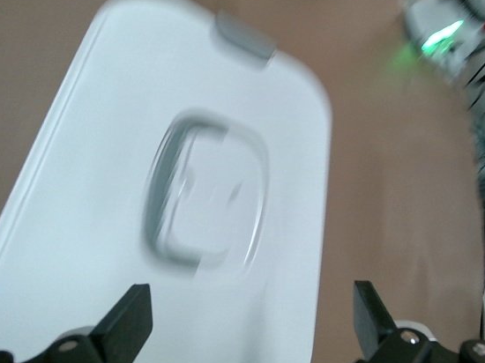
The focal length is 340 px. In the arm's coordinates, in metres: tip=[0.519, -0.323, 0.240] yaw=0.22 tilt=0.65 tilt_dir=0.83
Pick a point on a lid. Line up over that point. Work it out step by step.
Lid: pixel (97, 121)
Spot straight below the gripper: (190, 277)
Gap right in the image ≈ -0.071 m
Gap up in the image ≈ 0.107 m
Image right, in the arm's axes = (cos(yaw), sin(yaw)) = (cos(0.22), sin(0.22)) = (0.976, 0.218)
Image up, in the arm's axes = (-sin(yaw), cos(yaw)) = (-0.218, 0.976)
Move = gap right * image right + gap up * image up = -0.071 * (0.976, 0.218) + 0.107 * (-0.218, 0.976) = (-0.093, 0.089) m
Target = tip + move = (0.519, -0.323) + (-0.093, 0.089) = (0.426, -0.234) m
Distance to move = sqrt((-0.093)^2 + 0.089^2) = 0.129 m
Already lined up (within 0.02 m)? 0.129 >= 0.02, so no
